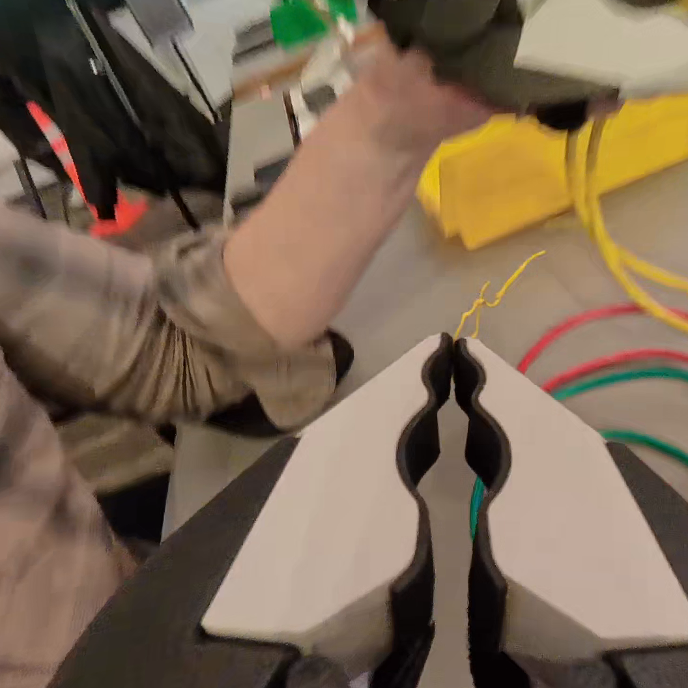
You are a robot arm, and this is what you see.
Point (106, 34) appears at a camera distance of 1.875 m.
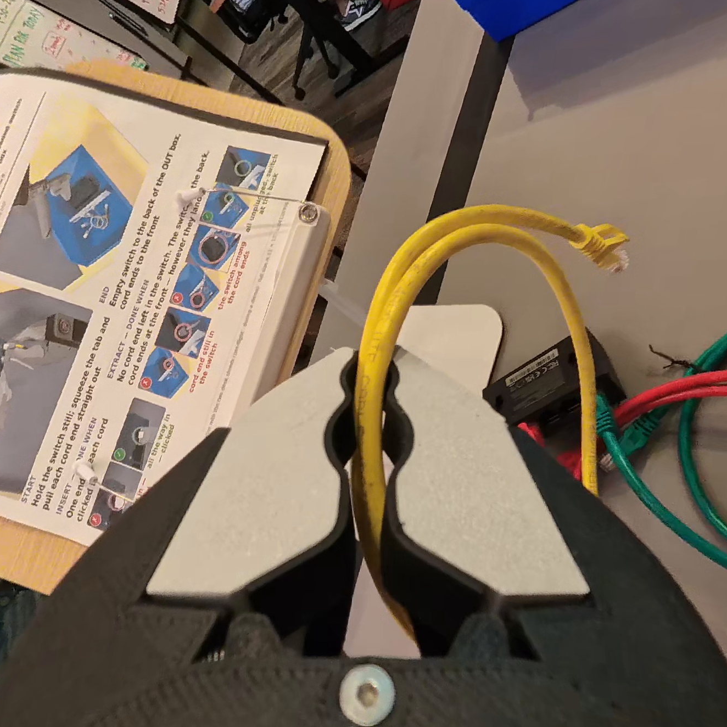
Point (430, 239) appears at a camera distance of 0.136 m.
